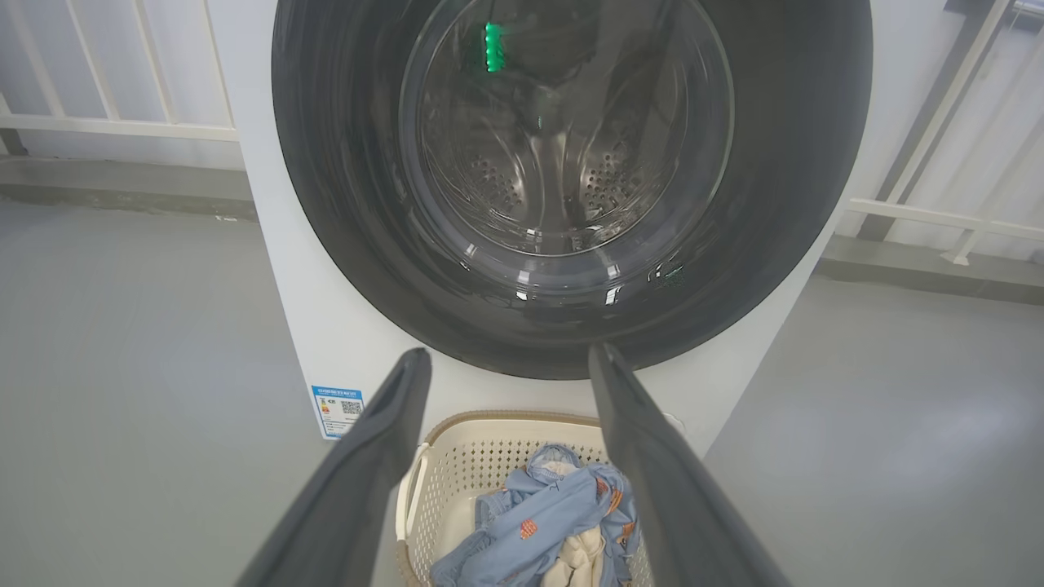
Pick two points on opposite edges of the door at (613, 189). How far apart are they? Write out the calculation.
True size: about 45.7 cm
Edge pixels: (295, 189), (842, 189)
Size in pixels = 842 - 295 = 547 px
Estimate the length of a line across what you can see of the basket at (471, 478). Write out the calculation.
True size: about 23.3 cm
Edge pixels: (395, 531), (563, 415)
Size in pixels = sqrt((563 - 395)^2 + (531 - 415)^2) = 204 px
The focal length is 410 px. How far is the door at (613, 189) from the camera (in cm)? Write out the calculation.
Depth = focal length * true size / size in pixels = 410 * 45.7 / 547 = 34.3 cm
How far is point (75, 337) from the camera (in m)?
0.717
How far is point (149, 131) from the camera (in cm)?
103.6
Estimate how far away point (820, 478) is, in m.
0.614
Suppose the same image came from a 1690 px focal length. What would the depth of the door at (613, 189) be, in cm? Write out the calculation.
Depth = focal length * true size / size in pixels = 1690 * 45.7 / 547 = 141.2 cm
